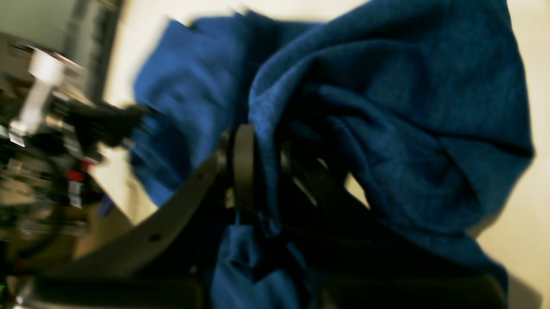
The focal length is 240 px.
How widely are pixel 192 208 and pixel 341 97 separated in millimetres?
84

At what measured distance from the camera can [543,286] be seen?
0.089 meters

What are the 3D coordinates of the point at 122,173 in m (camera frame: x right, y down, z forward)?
(-0.249, 0.030, 0.383)

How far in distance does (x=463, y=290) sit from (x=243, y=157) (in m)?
0.073

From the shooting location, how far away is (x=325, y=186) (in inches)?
3.09

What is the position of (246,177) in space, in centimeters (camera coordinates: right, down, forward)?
(-1.1, 0.9, 9.1)

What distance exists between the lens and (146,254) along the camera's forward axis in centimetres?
5.2

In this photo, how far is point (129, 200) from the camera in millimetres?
350

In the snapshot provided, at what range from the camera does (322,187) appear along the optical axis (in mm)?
78

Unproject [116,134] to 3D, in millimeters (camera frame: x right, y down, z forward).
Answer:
(-182, -23, 270)

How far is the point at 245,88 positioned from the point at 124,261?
0.477ft

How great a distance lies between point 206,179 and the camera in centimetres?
8.2

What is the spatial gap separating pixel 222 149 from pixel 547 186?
131mm

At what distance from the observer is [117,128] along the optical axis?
0.268 meters

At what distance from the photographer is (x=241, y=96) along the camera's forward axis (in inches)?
6.93

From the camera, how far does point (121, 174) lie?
0.385 metres
